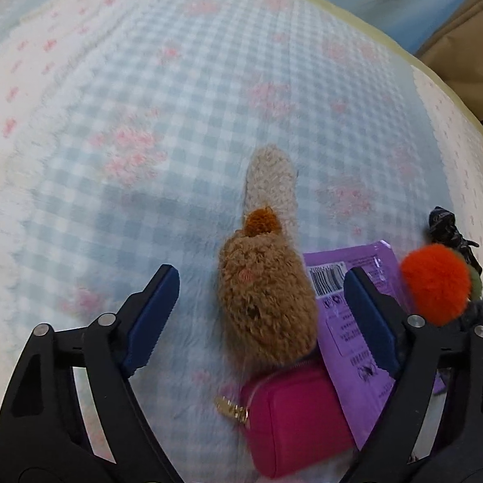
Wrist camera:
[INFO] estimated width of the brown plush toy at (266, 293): 3.6cm.
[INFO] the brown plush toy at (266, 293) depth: 10.4cm.
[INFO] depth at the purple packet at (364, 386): 10.9cm.
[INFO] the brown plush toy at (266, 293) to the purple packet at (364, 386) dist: 8.7cm.
